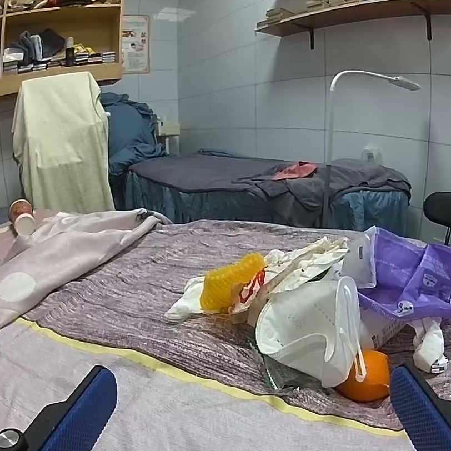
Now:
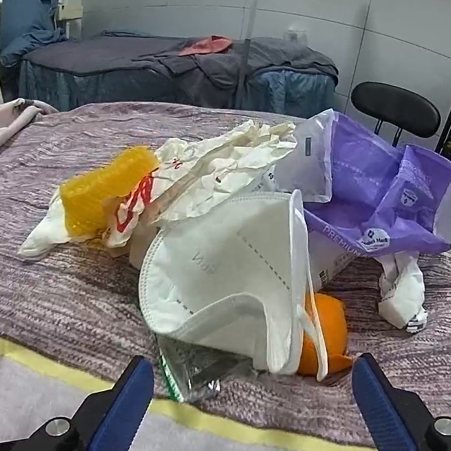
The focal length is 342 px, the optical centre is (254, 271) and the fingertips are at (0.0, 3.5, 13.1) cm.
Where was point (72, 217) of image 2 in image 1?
[209, 295]
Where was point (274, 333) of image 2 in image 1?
[335, 362]
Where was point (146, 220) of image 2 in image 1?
[260, 296]
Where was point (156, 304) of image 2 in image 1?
[265, 341]
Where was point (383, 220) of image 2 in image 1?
[409, 296]
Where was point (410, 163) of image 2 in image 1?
[430, 257]
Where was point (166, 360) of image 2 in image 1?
[269, 372]
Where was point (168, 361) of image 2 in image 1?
[270, 373]
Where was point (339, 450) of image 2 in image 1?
[371, 429]
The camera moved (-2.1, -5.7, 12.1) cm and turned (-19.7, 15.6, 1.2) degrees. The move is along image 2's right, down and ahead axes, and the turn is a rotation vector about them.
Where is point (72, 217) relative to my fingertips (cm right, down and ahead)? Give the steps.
Match in image 1: (209, 295)
Lens distortion: too large to triangulate
Depth ≈ 21.2 cm
Right of the camera ≈ -12.7 cm
Down from the camera ≈ -3.7 cm
From the fingertips = (right, down, depth) - fingertips = (-12.7, -3.7, 21.2) - (0.0, 3.5, 13.1) = (-12.7, -7.2, 8.1) cm
Between the fingers? no
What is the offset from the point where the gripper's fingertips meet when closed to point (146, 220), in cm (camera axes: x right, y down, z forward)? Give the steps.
Match in image 1: (260, 296)
Lens distortion: small
Without the rotation = (260, 296) rotated by (19.7, -15.6, -1.2) degrees = (162, 175)
Parallax in y = 175 - 220 = -45 px
Pixels from centre = 175 - 271 = -96 px
Depth = (focal length · move down - pixels from centre · move ahead) / parallax = (342 · (-5.7) - (-96) · 12.1) / (-45) = (-1949.4 - (-1161.6)) / (-45) = -787.8 / (-45) = 17.5 cm
Right of the camera ≈ -5.8 cm
Down from the camera ≈ -2.7 cm
From the fingertips = (right, down, depth) - fingertips = (-5.8, -2.7, 17.5) - (0.0, 3.5, 13.1) = (-5.8, -6.2, 4.4) cm
Between the fingers? no
